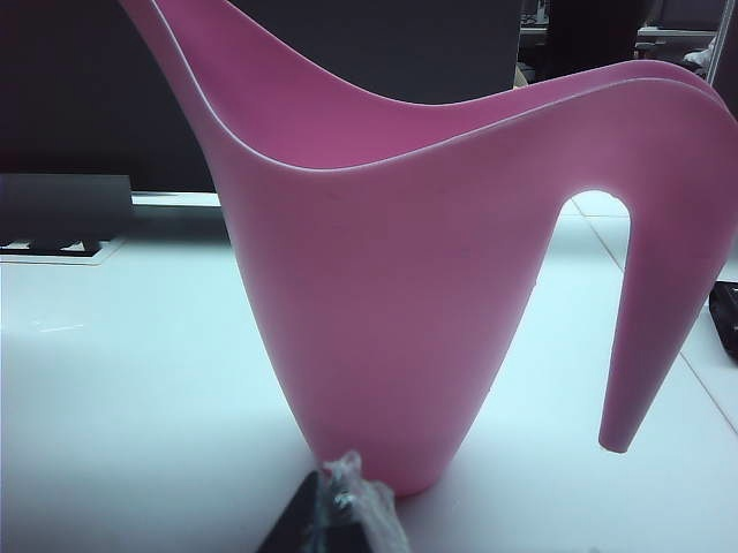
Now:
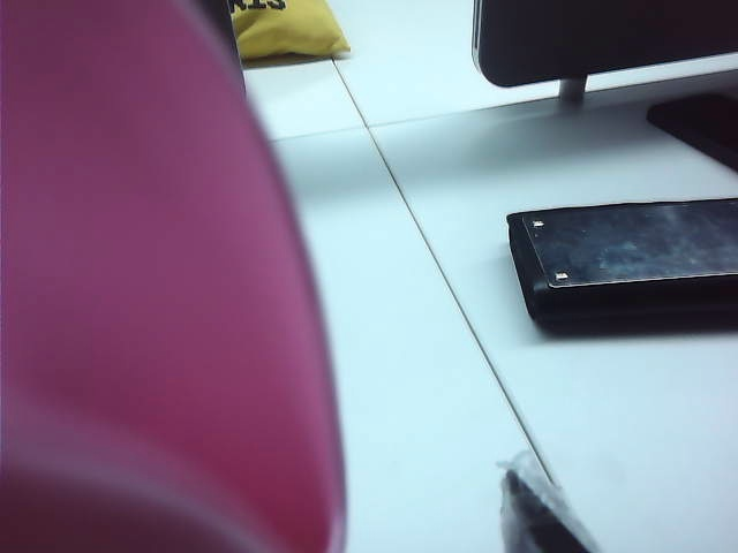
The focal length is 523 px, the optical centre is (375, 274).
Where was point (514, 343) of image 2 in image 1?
[709, 362]
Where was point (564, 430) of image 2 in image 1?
out of view
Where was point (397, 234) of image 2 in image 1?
[610, 282]
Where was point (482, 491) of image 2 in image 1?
[684, 432]
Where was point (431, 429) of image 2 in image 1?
hidden
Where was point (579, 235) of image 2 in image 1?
out of view
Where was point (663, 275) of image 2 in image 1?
out of view
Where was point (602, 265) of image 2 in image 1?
out of view
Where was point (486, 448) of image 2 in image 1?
[686, 412]
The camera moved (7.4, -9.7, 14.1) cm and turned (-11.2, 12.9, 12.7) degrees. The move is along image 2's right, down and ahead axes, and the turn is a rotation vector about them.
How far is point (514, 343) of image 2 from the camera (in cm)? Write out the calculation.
Same point in image 1: (709, 362)
Lens distortion: small
With the camera's turn undone = (709, 362) rotated by (11.2, -12.9, -12.7) degrees = (561, 200)
Disparity in y = 200 − 343 = -143 px
Pixels from centre = 200 − 274 = -74 px
Depth = (focal length × move down − pixels from centre × move ahead) ÷ disparity = (523 × (-9.7) − (-74) × 14.1) ÷ (-143) = (-5073.1 − (-1043.4)) ÷ (-143) = -4029.7 ÷ (-143) = 28.2 cm
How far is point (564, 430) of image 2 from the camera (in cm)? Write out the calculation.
Same point in image 1: out of view, so can't triangulate
Depth by eye ≈ 24.0 cm
